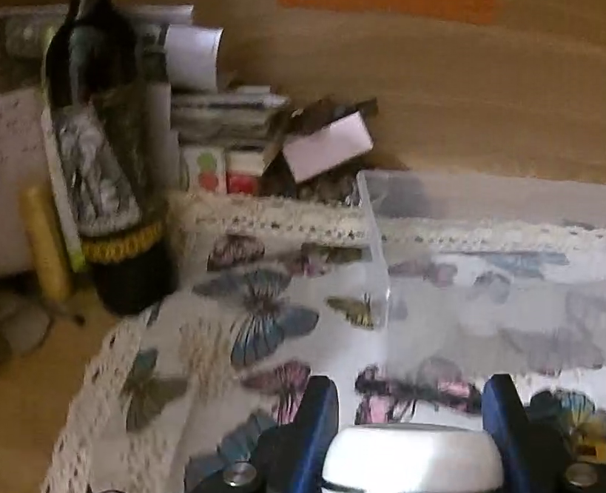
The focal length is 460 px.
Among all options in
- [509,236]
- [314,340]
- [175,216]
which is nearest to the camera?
[314,340]

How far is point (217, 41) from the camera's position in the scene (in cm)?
29.8

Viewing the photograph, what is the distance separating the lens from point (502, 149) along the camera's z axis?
433 mm

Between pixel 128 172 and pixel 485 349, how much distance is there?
249 millimetres

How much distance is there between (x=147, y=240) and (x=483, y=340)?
9.14 inches

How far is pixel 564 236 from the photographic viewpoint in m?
0.390

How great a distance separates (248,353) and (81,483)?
133 millimetres

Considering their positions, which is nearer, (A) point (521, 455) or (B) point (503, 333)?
(A) point (521, 455)

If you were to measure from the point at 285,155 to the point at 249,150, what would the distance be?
41 mm

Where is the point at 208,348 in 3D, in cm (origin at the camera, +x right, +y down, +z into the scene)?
(-6.3, 6.4, 28.6)

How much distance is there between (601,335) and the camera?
0.766 ft

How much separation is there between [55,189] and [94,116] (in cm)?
9.5

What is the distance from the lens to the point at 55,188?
31.6 centimetres

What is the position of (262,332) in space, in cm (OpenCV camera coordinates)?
(-2.8, 5.5, 29.4)

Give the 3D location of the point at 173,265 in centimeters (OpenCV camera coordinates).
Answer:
(-10.7, 1.4, 36.1)

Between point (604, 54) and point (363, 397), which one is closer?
point (363, 397)

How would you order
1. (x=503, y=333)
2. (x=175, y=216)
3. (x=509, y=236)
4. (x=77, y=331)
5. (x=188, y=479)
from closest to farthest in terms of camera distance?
(x=188, y=479) → (x=503, y=333) → (x=77, y=331) → (x=175, y=216) → (x=509, y=236)

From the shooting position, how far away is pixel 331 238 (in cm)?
37.2

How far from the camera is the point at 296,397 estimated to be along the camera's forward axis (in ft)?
0.812

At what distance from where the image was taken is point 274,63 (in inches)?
16.37

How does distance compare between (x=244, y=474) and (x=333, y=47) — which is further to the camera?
(x=333, y=47)

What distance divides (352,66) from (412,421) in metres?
0.325

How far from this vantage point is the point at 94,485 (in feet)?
0.640
